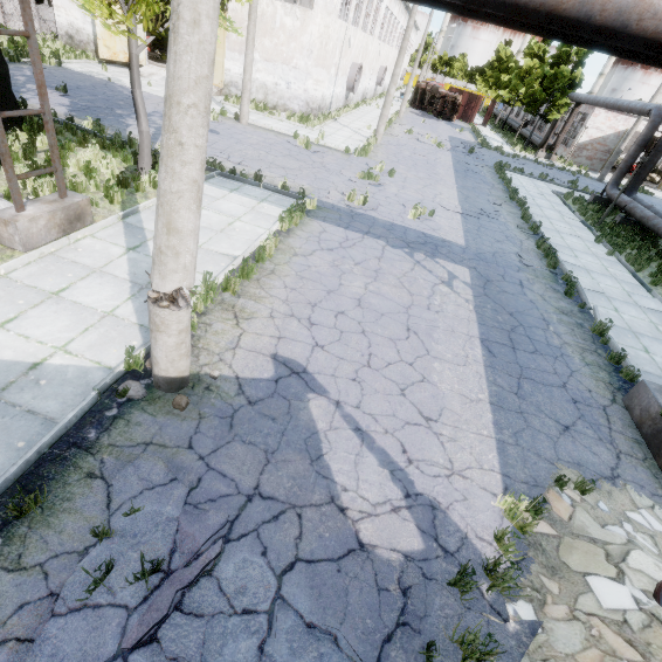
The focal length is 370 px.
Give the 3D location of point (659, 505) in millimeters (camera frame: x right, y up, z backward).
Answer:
(4830, -2586, -5698)

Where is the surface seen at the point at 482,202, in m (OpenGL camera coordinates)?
(6.99, 5.94, -17.74)

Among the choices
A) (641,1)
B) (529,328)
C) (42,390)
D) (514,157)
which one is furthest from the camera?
(514,157)

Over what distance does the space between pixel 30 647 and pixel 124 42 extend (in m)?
31.1

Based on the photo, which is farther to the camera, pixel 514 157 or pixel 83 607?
pixel 514 157

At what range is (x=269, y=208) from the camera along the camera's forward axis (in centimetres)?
1121

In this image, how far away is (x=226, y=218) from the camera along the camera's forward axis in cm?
1000

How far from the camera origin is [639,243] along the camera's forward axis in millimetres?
16814

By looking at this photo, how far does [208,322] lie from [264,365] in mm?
1386

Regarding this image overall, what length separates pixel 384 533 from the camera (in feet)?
14.2

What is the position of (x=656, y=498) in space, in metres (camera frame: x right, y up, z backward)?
(4.88, -2.52, -5.79)

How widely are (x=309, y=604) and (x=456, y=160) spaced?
26997 mm

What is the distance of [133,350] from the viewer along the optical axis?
199 inches

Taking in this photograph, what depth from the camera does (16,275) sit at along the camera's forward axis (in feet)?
20.5

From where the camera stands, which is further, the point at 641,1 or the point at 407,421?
the point at 407,421

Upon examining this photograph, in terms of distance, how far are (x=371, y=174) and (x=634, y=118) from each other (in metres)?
34.5

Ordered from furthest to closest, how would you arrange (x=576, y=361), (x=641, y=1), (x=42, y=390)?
1. (x=576, y=361)
2. (x=42, y=390)
3. (x=641, y=1)

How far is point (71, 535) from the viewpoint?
11.6ft

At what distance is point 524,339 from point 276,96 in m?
23.2

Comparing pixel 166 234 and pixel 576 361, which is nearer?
pixel 166 234

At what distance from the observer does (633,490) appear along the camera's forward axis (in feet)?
18.8

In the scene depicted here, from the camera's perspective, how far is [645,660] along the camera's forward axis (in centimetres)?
337

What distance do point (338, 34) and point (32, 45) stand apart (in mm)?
22682
